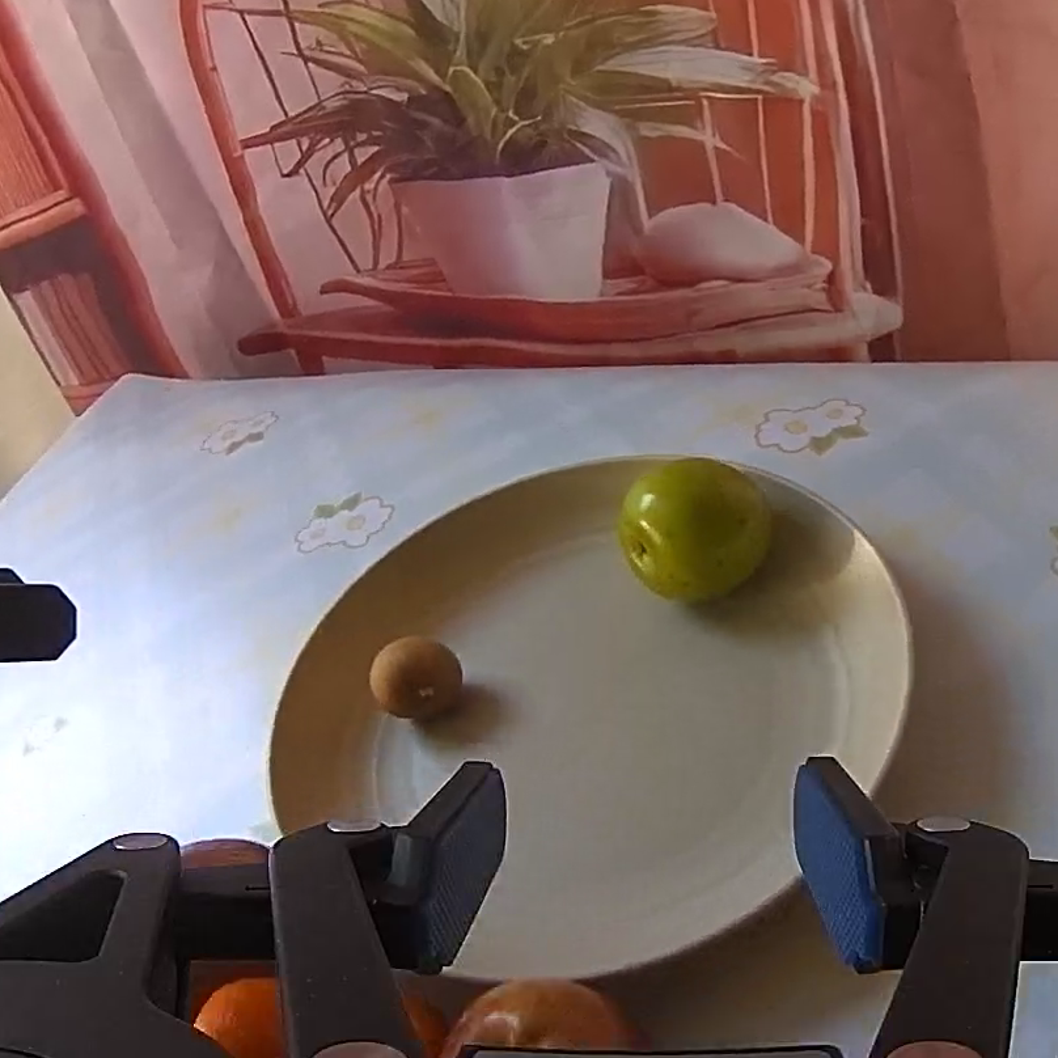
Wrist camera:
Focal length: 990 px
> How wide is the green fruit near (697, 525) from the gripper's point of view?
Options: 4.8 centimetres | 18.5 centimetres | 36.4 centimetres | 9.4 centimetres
4.8 centimetres
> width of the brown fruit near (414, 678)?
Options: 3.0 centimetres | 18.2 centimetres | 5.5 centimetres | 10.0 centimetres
3.0 centimetres
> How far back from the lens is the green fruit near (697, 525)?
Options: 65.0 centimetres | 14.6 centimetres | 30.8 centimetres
30.8 centimetres
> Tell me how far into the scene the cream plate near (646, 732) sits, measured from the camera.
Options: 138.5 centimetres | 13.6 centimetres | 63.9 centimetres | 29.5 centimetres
29.5 centimetres
